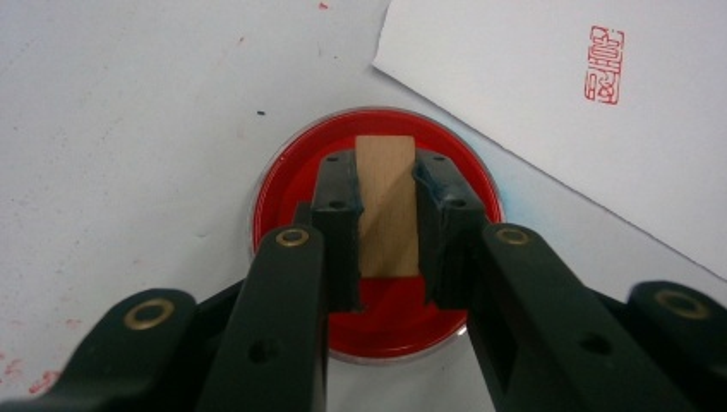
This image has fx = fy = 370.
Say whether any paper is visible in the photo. Yes, there is paper in view.
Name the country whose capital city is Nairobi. Nairobi is the capital of Kenya.
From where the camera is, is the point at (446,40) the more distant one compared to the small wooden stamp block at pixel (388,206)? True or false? True
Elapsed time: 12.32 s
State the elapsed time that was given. The elapsed time is 12.32 s.
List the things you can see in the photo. There is a dark gripper holding a wooden block, a round dish of red ink or paint, and a sheet of white paper with a red stamped mark.
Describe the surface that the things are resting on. They are resting on a white surface with small red marks and specks on it.
